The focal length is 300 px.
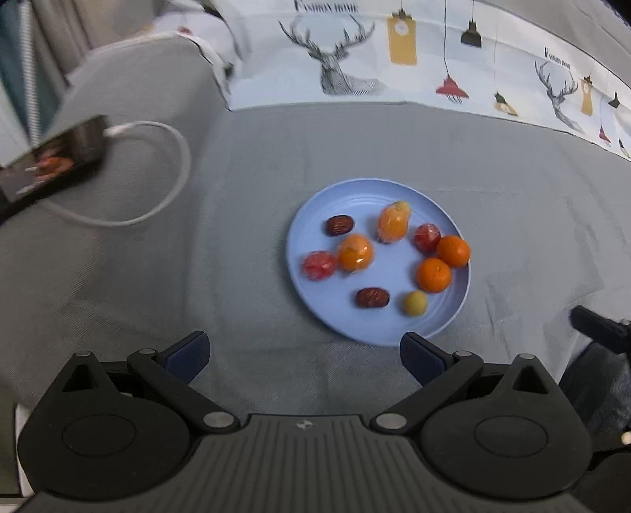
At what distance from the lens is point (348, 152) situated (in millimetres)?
395

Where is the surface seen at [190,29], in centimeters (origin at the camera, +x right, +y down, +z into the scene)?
(-18.9, -37.8, 33.3)

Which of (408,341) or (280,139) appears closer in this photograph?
(408,341)

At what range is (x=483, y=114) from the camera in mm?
457

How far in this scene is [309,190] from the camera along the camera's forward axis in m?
0.361

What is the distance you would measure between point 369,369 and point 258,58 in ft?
1.784

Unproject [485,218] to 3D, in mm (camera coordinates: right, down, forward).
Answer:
(241, -60, 342)

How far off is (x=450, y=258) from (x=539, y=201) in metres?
0.259

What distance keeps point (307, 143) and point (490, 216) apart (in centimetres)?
28.1

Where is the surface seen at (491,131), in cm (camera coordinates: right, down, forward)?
(34.6, -24.5, 43.2)

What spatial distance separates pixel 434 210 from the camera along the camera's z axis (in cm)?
32.1

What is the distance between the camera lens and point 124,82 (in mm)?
235

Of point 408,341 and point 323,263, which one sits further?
point 323,263

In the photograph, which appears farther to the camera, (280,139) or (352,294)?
(280,139)

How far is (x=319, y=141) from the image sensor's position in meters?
0.407

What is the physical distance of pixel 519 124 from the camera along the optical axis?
45.0 centimetres

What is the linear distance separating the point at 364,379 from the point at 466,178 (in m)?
0.318

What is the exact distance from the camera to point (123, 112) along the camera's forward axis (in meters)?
0.215

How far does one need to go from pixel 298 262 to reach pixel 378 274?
3.33 inches

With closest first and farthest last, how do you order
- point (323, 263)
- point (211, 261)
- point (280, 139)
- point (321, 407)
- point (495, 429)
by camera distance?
point (495, 429) → point (321, 407) → point (323, 263) → point (211, 261) → point (280, 139)

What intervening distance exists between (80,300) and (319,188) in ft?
0.967

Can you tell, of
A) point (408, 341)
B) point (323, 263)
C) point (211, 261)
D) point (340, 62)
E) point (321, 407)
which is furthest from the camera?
point (340, 62)

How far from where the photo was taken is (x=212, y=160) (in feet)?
1.235
